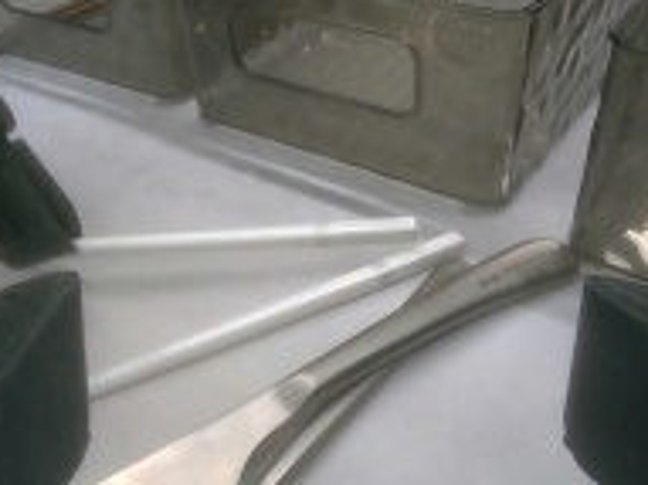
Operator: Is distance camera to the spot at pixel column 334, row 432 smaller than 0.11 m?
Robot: no
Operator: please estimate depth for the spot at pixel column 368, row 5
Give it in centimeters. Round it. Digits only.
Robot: 25
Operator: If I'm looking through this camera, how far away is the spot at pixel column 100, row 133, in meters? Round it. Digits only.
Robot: 0.34
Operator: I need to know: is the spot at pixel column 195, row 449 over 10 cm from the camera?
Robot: yes
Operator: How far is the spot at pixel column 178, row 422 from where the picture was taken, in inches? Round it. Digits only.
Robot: 8
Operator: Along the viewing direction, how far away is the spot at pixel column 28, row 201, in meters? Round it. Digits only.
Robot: 0.23
